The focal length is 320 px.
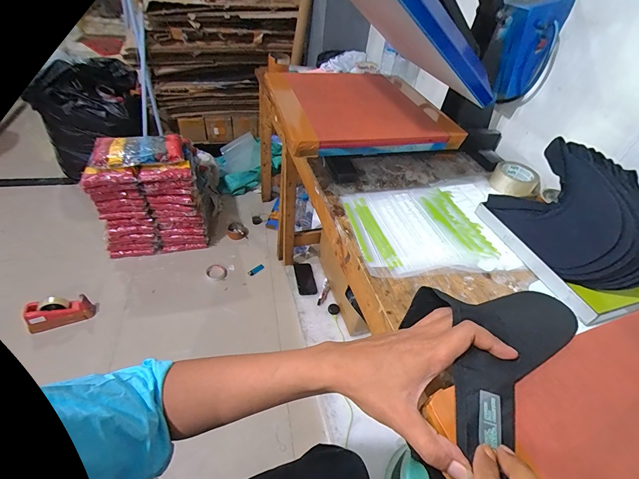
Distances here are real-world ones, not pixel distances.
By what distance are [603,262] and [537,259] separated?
95 mm

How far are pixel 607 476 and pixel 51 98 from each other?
1789 mm

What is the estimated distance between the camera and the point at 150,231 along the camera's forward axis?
1.34m

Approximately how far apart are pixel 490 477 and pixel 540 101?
844 mm

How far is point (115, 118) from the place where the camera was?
1.41m

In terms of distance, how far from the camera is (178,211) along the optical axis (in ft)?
4.35

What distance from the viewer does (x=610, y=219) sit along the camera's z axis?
21.22 inches

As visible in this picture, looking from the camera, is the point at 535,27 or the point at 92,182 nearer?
the point at 535,27

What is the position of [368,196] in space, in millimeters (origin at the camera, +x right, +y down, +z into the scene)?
(112, -98, 728)

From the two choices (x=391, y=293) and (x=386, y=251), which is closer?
(x=391, y=293)

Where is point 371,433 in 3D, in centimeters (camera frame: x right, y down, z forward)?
(15.9, 59.3, 97.5)

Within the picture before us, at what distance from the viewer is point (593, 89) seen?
653 millimetres

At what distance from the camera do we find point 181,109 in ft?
5.33

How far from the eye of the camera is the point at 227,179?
1756 mm

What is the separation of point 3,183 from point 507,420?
79.76 inches

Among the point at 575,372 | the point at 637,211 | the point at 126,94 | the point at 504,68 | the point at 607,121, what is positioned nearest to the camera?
the point at 575,372

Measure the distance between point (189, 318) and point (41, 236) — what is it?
0.69 m

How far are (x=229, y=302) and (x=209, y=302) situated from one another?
8.4 centimetres

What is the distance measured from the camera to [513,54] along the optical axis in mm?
717

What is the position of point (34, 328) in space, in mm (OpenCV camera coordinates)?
(-967, 302, 1082)

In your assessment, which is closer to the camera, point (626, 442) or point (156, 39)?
point (626, 442)

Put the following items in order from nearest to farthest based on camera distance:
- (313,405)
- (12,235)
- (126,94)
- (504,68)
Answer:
(504,68) → (313,405) → (12,235) → (126,94)

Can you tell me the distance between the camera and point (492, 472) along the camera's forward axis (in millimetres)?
220
